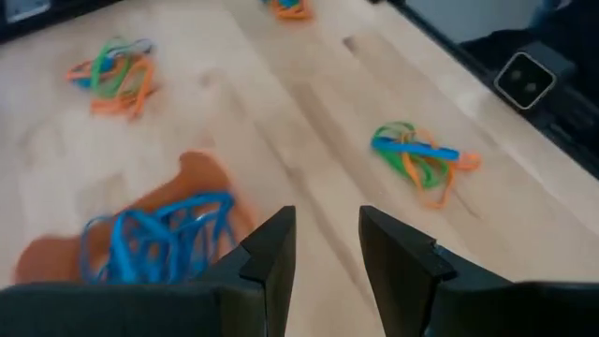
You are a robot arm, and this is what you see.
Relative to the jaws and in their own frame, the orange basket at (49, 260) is 19.3 cm to the left, 8.0 cm down and 8.5 cm forward.
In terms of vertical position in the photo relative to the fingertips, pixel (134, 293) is further down.
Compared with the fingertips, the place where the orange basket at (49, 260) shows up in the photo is lower.
